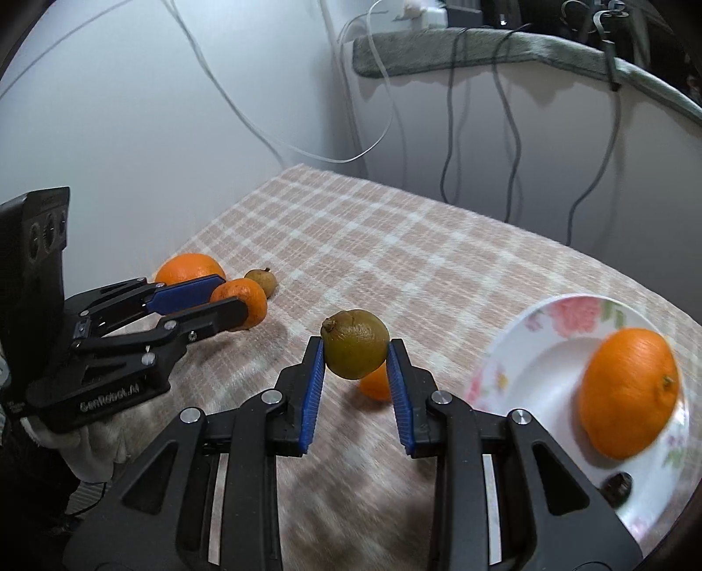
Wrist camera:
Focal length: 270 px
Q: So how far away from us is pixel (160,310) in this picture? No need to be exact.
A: 0.15 metres
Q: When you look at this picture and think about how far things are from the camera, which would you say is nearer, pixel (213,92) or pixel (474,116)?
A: pixel (213,92)
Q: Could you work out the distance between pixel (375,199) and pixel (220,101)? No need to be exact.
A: 0.27 metres
